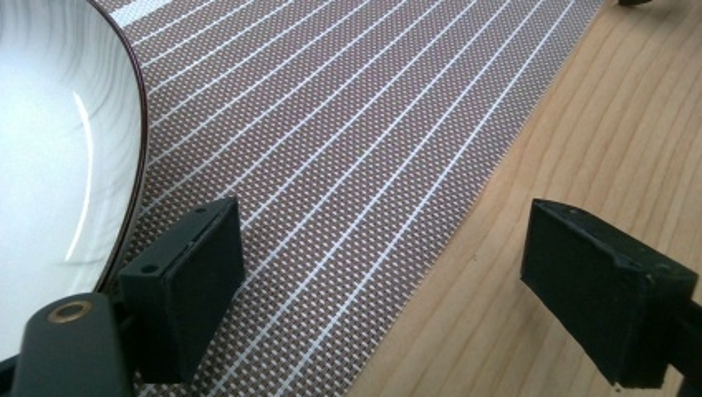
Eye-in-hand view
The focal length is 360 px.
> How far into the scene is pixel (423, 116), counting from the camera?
around 13.6cm
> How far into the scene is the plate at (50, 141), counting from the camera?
around 10.8cm
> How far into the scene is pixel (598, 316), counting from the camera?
around 6.8cm
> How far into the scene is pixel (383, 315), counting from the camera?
around 9.9cm
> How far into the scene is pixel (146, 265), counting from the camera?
around 6.2cm
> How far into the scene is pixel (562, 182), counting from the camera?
around 12.6cm
